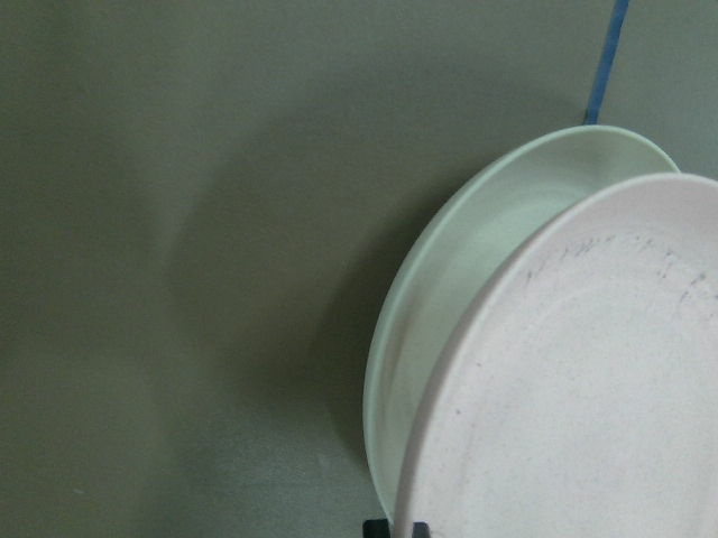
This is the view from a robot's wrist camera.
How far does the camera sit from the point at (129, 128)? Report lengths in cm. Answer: 15.8 cm.
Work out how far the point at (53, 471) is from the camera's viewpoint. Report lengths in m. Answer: 0.169 m.
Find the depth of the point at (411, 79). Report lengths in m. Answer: 0.201 m.
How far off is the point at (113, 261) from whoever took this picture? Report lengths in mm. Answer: 164 mm.
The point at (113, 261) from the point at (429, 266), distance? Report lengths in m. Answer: 0.120 m.
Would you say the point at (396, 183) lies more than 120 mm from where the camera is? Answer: Yes.
